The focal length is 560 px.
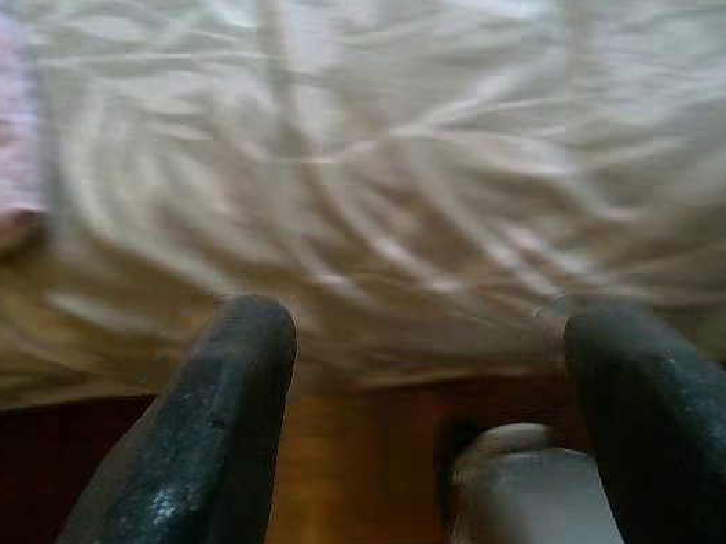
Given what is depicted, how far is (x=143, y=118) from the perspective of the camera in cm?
28.2

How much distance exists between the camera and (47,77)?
0.293m

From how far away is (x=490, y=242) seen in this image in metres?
0.254

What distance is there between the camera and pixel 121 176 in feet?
0.916

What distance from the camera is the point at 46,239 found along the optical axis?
27.6cm

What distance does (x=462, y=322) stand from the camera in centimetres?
27.7

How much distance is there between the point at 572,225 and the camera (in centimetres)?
24.8

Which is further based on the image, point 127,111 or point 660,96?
point 127,111

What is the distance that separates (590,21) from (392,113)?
0.330ft

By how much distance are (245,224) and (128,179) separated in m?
0.063

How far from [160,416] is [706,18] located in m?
0.284

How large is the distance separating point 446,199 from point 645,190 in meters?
0.089

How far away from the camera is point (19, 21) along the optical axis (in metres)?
0.301

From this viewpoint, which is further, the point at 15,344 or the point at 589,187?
the point at 15,344

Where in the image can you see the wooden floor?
[348, 514]

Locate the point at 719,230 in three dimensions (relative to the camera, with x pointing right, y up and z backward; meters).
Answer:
(0.160, 0.019, -0.240)

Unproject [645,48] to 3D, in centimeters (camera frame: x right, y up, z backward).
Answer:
(12.8, 10.1, -24.6)

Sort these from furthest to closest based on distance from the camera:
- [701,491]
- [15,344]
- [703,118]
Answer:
1. [15,344]
2. [703,118]
3. [701,491]
